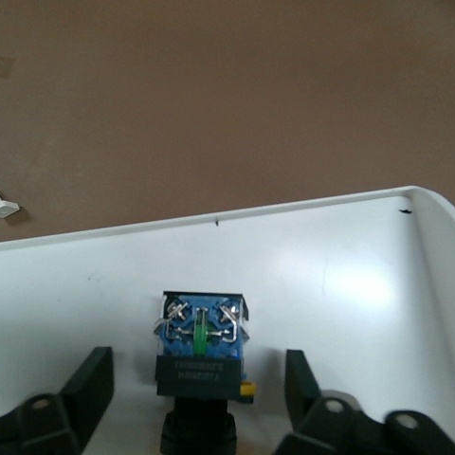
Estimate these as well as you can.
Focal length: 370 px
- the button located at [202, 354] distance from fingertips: 1.7 cm
